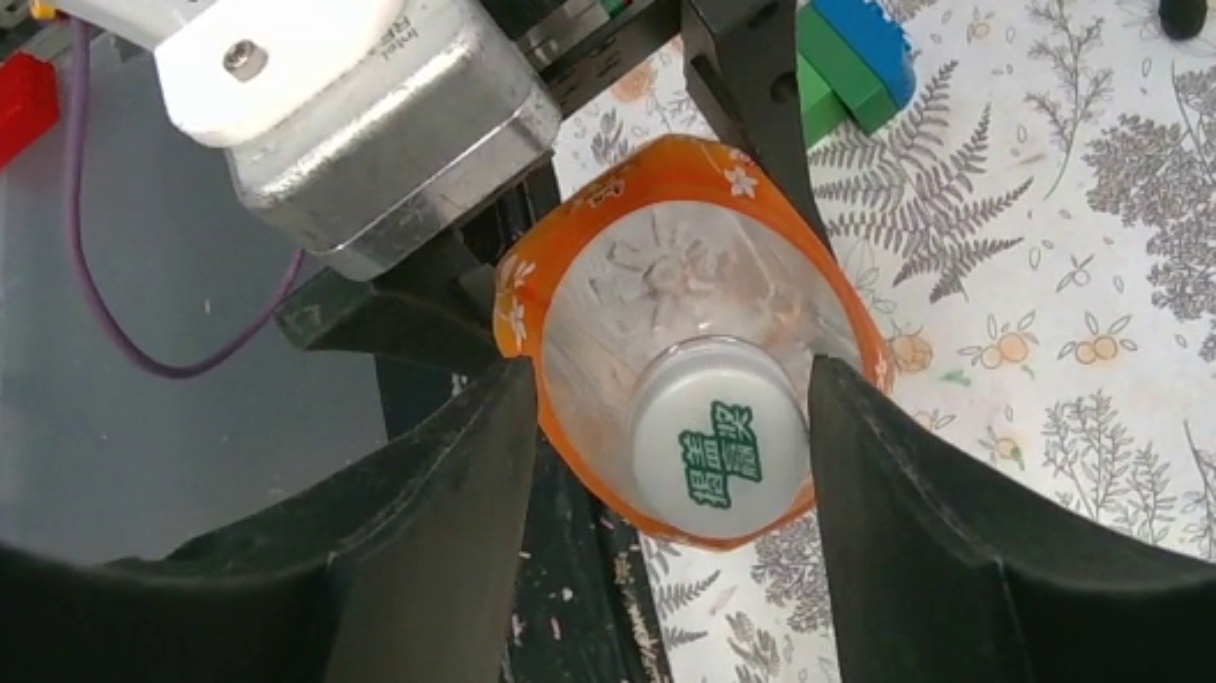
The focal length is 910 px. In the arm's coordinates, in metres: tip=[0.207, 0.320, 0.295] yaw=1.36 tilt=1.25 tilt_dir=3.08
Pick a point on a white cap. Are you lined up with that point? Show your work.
White cap: at (718, 428)
Going straight down, the gripper lands at: (673, 375)
Gap right in the image ≈ 0.007 m
Gap up in the image ≈ -0.009 m
Image right, in the arm's axes = (cos(yaw), sin(yaw)) = (cos(1.36), sin(1.36)) = (0.209, 0.978)
Image up, in the arm's axes = (-sin(yaw), cos(yaw)) = (-0.978, 0.209)
Move = gap right × image right + gap up × image up = 0.007 × (0.209, 0.978) + (-0.009) × (-0.978, 0.209) = (0.010, 0.005) m
New position = tip + move = (0.207, 0.320) + (0.010, 0.005) = (0.217, 0.325) m
Length of the move = √(0.010² + 0.005²) = 0.011 m
Lined up (within 0.02 m)? 0.011 < 0.02, so yes
